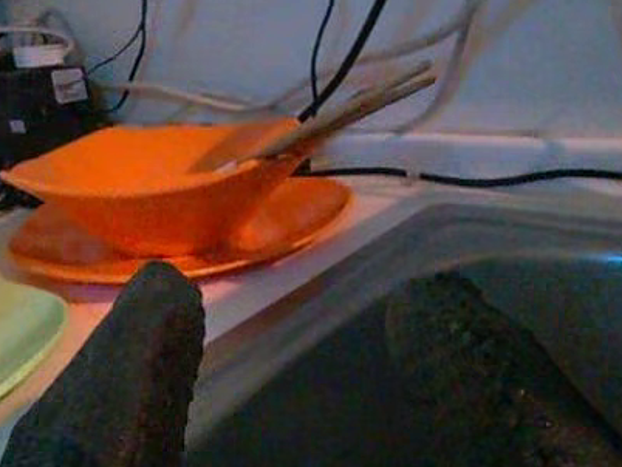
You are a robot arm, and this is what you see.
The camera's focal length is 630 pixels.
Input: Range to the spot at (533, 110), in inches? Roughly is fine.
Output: 17
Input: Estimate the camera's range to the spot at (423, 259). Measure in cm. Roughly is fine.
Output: 35
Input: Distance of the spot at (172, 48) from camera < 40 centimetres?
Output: No
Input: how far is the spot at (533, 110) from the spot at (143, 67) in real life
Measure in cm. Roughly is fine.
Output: 39
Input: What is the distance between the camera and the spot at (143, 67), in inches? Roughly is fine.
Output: 25
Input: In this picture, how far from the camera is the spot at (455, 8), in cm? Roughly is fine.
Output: 43
